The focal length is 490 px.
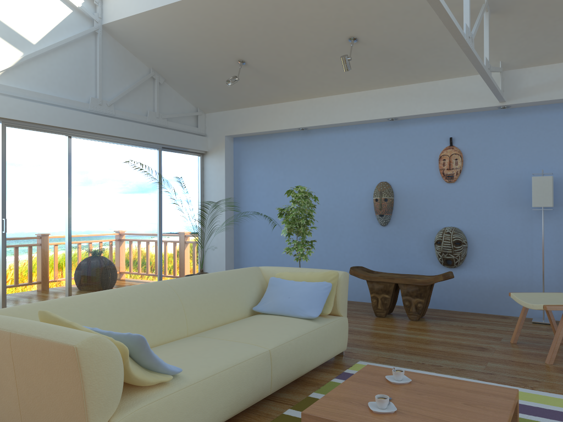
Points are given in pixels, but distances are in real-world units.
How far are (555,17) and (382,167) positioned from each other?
2.33m

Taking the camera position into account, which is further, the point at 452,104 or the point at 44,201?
the point at 452,104

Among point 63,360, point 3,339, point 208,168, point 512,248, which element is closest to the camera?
point 63,360

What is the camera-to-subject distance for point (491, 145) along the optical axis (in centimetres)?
526

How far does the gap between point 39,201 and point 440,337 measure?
4.06m

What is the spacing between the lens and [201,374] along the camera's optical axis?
90.2 inches

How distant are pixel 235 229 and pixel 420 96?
3.13 metres

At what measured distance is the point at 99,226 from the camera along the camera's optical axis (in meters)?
5.52

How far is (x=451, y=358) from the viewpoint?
3663 millimetres

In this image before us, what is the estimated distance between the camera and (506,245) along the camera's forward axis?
5176 millimetres

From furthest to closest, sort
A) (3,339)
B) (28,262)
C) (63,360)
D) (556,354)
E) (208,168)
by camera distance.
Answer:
(208,168), (28,262), (556,354), (3,339), (63,360)

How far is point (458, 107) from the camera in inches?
206

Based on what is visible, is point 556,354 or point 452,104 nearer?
point 556,354

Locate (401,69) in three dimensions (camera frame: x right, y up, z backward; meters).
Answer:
(1.30, 1.54, -5.29)

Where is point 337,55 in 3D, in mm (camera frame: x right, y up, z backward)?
(604, 1681, -5276)

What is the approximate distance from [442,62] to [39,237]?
448cm

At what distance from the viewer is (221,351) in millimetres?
2601

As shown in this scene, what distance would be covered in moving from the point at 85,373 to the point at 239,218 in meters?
5.25

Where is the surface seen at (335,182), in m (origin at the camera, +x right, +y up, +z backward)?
(0.68, 0.36, -6.21)

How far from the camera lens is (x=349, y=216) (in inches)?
240

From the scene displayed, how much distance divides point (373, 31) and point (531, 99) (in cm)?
173

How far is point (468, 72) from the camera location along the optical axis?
514 cm

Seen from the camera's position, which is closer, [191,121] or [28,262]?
[28,262]
